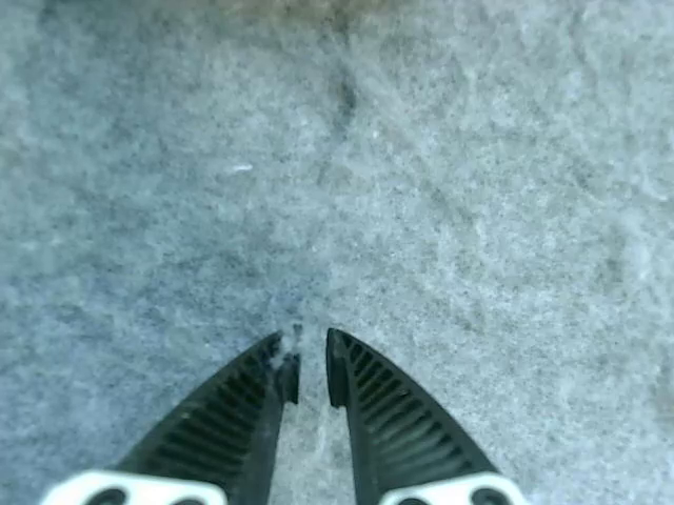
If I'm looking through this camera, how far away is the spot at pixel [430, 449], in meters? 0.08 meters
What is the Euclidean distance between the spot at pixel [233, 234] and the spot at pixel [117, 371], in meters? 0.05 meters
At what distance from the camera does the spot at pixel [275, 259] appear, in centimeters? 13 centimeters
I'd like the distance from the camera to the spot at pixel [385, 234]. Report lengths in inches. 5 inches
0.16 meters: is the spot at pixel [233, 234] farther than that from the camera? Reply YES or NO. NO
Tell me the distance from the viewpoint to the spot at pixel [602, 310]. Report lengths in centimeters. 14 centimeters
